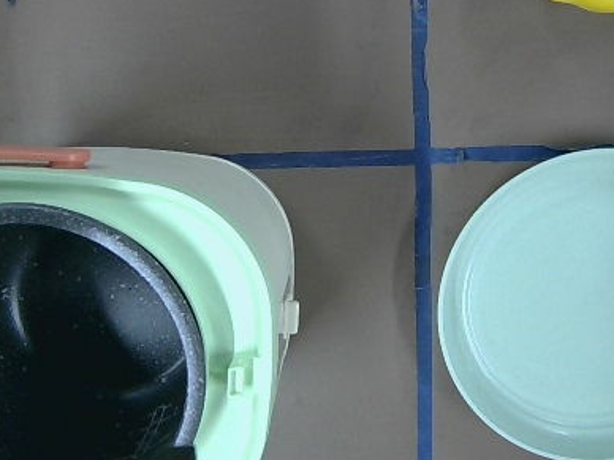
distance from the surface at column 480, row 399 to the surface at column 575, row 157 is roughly 0.163 m
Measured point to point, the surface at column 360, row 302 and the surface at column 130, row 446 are 0.165 m apart.
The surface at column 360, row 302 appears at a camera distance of 0.476 m.
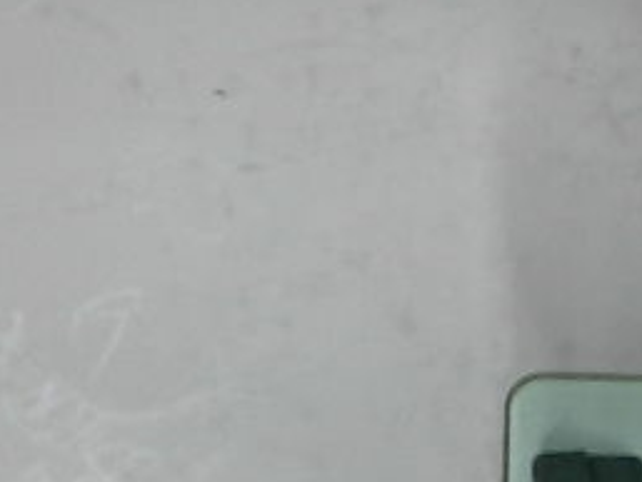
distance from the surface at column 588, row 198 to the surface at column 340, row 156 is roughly 0.033 m
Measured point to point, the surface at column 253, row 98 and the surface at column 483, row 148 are 0.031 m apart.
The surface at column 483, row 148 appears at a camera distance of 0.148 m.
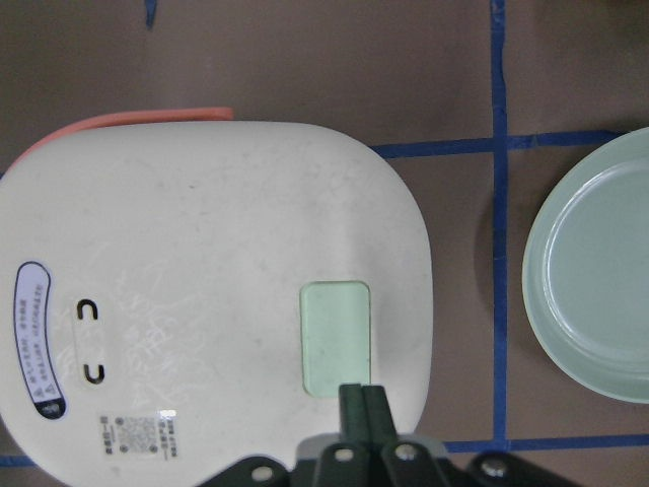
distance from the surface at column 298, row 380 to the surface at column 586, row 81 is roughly 0.296 m
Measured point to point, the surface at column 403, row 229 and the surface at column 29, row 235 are 0.141 m apart.
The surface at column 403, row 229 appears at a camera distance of 0.177 m.
